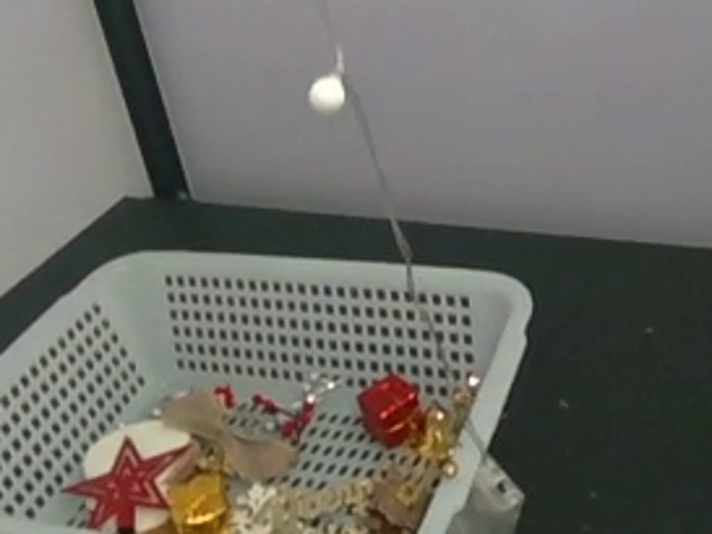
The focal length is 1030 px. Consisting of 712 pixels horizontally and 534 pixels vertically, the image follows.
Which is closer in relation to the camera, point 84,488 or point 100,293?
point 84,488

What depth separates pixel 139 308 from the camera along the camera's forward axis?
811 mm

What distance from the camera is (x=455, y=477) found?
553mm

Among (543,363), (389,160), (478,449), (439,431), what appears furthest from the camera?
(389,160)

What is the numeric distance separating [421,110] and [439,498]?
0.520m

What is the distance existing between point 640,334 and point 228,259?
316mm

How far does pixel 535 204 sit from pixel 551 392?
28.6 centimetres

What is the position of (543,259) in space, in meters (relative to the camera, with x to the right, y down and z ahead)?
(0.164, -0.008, 0.886)

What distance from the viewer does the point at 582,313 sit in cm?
81.3

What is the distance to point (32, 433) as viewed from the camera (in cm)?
73.1

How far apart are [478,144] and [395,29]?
0.136m

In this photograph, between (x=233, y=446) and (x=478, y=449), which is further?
(x=233, y=446)

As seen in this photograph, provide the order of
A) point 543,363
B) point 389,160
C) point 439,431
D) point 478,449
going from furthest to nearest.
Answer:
1. point 389,160
2. point 543,363
3. point 439,431
4. point 478,449

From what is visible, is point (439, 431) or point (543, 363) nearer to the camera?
point (439, 431)

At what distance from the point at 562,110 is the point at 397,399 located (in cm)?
34.8

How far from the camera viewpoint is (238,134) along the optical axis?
1114mm

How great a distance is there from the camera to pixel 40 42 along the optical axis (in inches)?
39.69

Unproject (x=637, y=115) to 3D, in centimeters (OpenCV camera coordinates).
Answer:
(25.0, -13.4, 88.5)

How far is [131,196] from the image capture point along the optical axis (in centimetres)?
115.5

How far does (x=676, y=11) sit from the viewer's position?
81.7 cm

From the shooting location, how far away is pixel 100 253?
1049 mm

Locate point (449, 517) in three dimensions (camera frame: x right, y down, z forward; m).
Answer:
(0.048, 0.124, 0.532)

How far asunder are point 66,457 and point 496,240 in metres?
0.402
